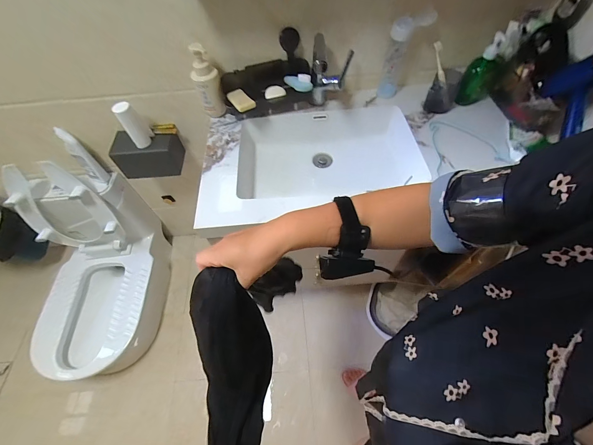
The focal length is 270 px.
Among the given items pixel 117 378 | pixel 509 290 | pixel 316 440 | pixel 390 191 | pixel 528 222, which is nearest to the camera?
pixel 528 222

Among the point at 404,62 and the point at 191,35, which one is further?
the point at 404,62

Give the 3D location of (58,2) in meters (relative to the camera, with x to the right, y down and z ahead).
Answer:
(-0.570, -0.528, 0.650)

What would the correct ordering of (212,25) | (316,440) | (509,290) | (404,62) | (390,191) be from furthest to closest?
(316,440) → (404,62) → (212,25) → (390,191) → (509,290)

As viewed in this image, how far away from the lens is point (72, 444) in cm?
106.4

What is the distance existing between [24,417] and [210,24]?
5.468 ft

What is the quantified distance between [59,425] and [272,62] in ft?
5.16

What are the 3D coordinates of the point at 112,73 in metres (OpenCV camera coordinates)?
(-0.553, -0.448, 0.816)

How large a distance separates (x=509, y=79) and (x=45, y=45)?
50.37 inches

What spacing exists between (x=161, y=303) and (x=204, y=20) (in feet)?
4.12

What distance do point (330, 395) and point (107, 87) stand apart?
1417mm

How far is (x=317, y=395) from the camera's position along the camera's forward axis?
3.838 feet

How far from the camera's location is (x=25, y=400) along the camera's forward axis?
1162 millimetres

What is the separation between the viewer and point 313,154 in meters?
0.94

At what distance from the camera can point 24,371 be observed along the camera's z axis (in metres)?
1.22

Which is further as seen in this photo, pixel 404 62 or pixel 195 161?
pixel 195 161

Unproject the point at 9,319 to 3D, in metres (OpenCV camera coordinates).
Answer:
(-1.542, 0.522, 1.457)

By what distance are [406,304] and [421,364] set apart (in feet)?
3.26

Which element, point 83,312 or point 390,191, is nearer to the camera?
point 390,191

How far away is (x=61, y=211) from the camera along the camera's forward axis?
113.7cm

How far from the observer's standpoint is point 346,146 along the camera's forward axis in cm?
92.0

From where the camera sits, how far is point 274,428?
3.570ft

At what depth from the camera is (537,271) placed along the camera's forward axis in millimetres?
237
